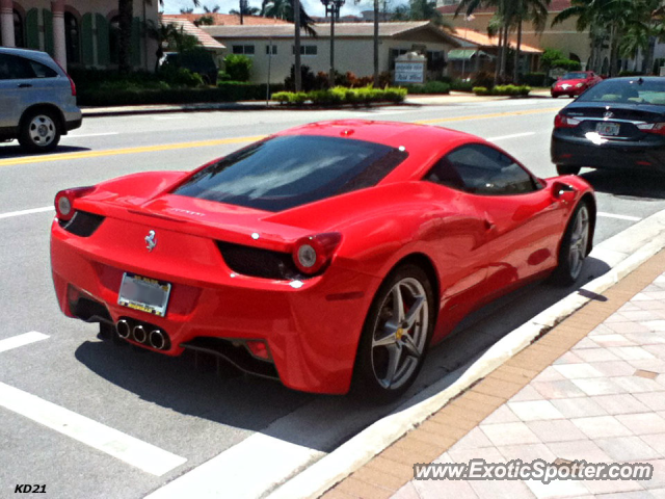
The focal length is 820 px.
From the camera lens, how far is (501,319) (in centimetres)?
590

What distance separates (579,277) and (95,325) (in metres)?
4.06

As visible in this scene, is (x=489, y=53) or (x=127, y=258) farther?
(x=489, y=53)

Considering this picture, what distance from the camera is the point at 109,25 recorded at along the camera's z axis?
120 feet

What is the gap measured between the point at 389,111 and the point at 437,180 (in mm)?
27173

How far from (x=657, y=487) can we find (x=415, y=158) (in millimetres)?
2245

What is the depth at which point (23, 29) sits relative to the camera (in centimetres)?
3269

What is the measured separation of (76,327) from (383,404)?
2.21 meters

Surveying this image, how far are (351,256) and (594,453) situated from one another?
1419mm

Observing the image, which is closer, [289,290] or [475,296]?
[289,290]

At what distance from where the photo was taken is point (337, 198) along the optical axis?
4254 mm

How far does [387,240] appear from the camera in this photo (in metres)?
4.04

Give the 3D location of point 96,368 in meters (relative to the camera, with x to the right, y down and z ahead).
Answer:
(-1.34, 0.68, 4.66)

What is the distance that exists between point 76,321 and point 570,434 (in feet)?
10.6

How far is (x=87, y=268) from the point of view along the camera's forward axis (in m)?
4.27

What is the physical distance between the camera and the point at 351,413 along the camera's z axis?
14.0 ft

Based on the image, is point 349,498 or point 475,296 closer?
point 349,498

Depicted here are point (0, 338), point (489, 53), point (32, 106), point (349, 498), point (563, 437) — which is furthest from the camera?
point (489, 53)

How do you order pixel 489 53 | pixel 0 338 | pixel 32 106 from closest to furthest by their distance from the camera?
pixel 0 338 → pixel 32 106 → pixel 489 53

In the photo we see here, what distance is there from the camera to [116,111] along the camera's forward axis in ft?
88.1

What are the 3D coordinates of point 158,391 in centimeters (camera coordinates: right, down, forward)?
(-93, 76, 438)

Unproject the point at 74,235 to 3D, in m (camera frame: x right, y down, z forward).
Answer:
(-1.41, -0.08, 4.46)

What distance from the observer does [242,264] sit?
150 inches
